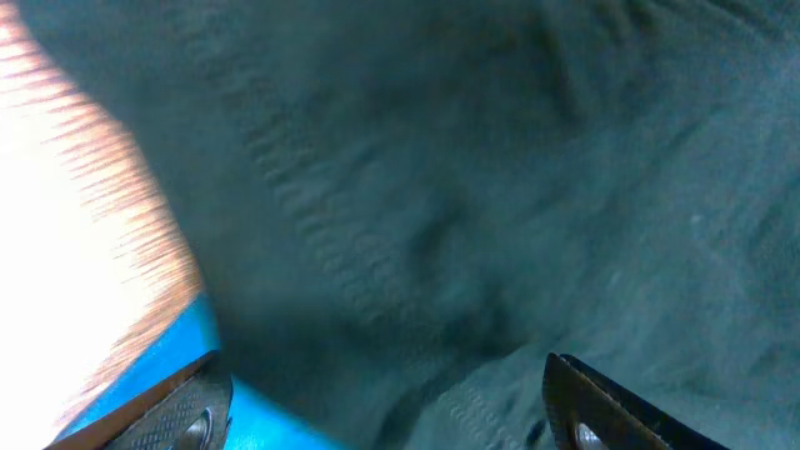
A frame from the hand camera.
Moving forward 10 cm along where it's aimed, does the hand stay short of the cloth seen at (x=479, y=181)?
No

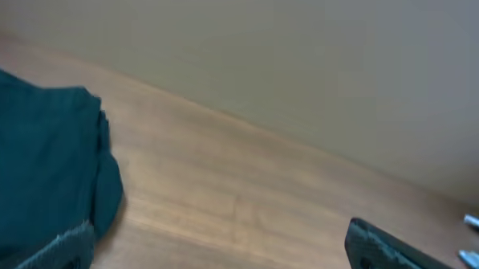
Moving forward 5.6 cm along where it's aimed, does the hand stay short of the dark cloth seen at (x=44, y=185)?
Yes

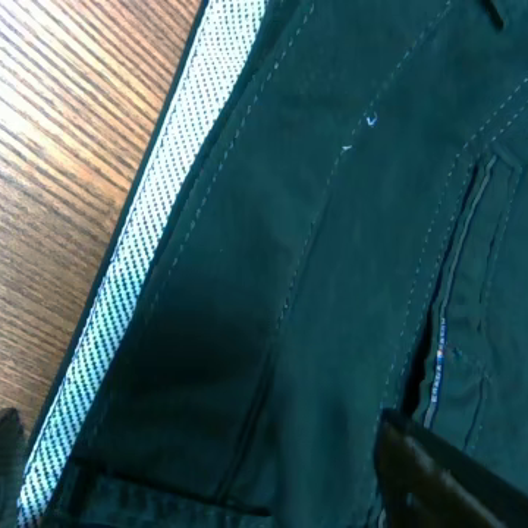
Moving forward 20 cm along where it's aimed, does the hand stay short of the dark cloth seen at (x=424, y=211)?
No

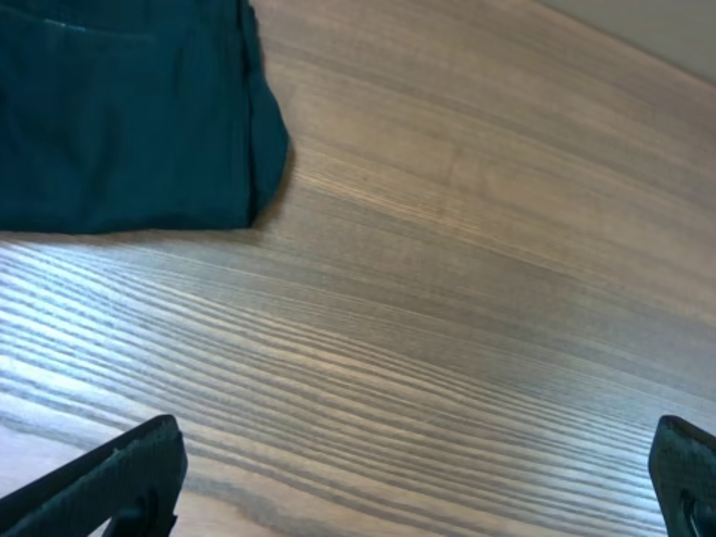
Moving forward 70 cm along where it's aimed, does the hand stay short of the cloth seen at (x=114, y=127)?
No

